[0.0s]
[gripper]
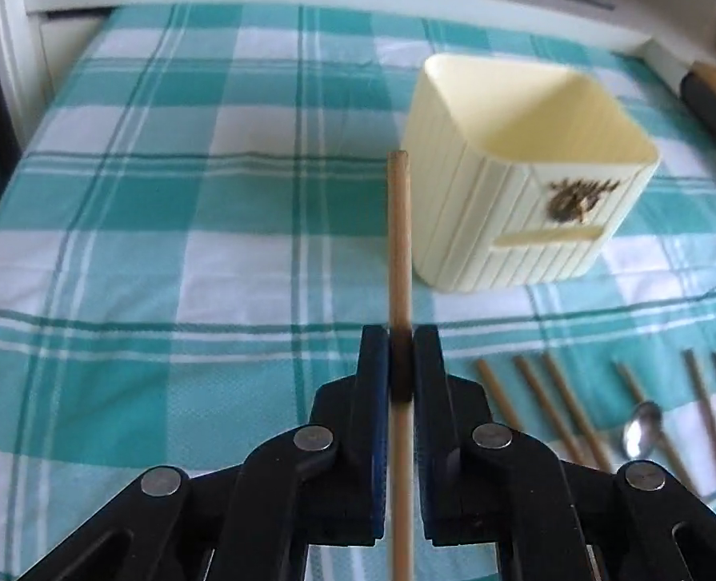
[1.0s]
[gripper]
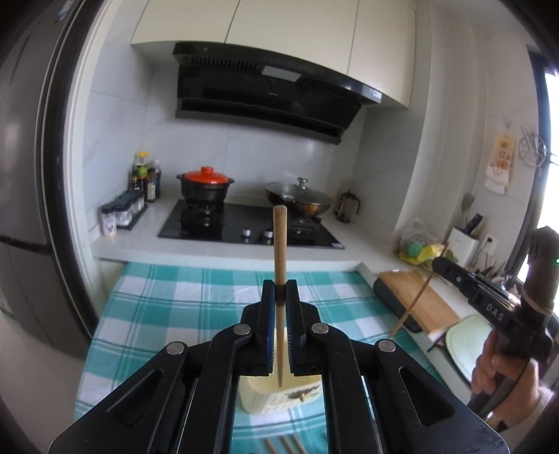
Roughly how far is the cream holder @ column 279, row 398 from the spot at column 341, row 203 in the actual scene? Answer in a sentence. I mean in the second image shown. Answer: Measured in 3D, the distance from the cream holder @ column 279, row 398 to the spot at column 341, row 203 is 1.162 m.
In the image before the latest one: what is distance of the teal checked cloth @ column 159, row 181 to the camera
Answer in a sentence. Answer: Seen from the camera, the teal checked cloth @ column 159, row 181 lies at a depth of 0.382 m.
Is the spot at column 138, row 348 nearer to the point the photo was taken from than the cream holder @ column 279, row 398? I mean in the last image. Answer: nope
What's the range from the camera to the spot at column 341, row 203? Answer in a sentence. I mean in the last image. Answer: The camera sees the spot at column 341, row 203 at a depth of 1.273 m.
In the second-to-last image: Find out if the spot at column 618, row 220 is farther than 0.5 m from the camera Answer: nope
